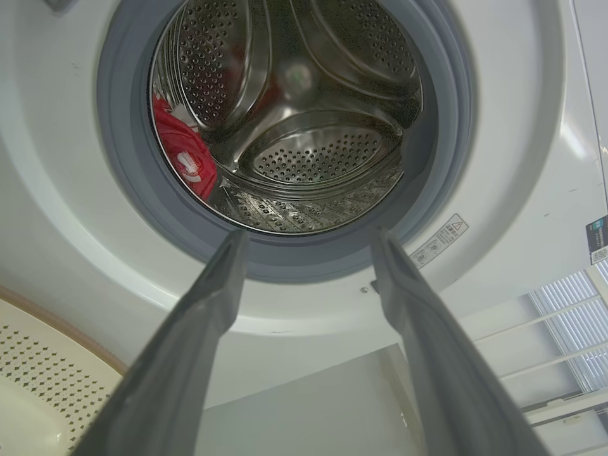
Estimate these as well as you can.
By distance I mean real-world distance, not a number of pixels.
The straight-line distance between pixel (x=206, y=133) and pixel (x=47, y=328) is 18.2 inches.
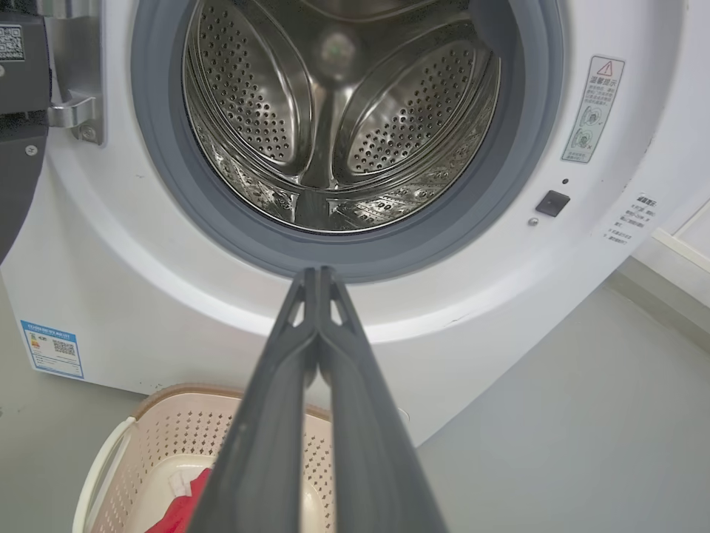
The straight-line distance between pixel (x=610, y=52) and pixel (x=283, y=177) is 22.4 inches.
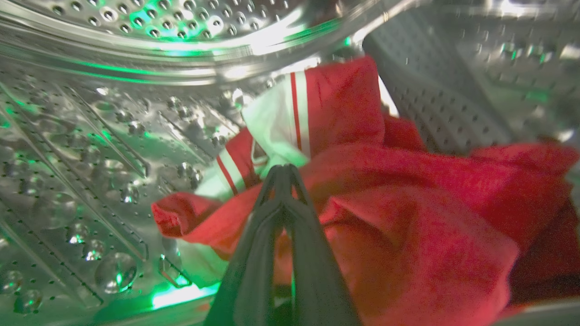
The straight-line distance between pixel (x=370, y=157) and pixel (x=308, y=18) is 8.8 inches.
